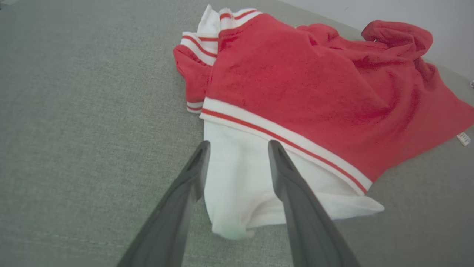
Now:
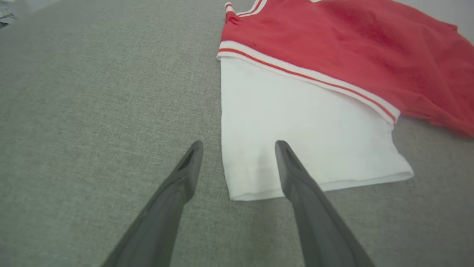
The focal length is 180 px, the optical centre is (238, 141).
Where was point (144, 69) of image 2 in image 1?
[135, 73]
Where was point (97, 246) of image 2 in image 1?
[104, 227]
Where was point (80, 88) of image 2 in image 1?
[77, 90]
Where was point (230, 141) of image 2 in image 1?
[213, 139]
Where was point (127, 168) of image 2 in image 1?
[126, 163]
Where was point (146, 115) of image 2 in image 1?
[139, 117]
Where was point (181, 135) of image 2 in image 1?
[171, 135]
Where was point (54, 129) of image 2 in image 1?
[56, 129]
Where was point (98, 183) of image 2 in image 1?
[101, 176]
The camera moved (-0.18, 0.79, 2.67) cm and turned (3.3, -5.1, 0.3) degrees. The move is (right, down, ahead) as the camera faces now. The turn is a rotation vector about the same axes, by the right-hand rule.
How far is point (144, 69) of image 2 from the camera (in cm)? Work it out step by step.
In image 1: (135, 73)
Lens distortion: small
With the camera's turn undone = (135, 73) rotated by (-3.3, 5.1, -0.3) degrees = (157, 88)
Disparity in y = 88 - 69 = 19 px
Pixels from centre = 88 - 141 = -53 px
Depth = (focal length · move down - pixels from centre · move ahead) / disparity = (180 · 0.79 - (-53) · 2.67) / 19 = (142.2 - (-141.51)) / 19 = 283.71 / 19 = 14.9 cm
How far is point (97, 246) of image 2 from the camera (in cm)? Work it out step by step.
In image 1: (104, 227)
Lens distortion: too large to triangulate
Depth by eye ≈ 9.5 cm
